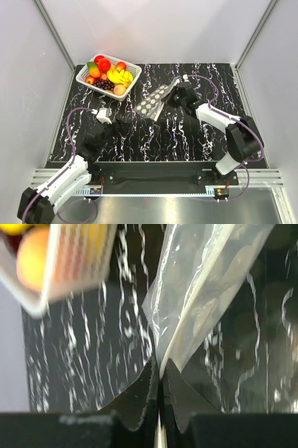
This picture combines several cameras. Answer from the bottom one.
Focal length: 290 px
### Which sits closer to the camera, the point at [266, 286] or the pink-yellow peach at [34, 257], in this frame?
point at [266, 286]

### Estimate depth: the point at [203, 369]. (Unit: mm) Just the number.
298

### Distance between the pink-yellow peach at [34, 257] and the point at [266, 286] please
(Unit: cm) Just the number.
24.7

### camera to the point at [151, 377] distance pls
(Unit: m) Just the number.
0.114

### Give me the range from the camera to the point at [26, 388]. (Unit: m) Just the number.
0.708

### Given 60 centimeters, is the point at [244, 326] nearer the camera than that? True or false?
true

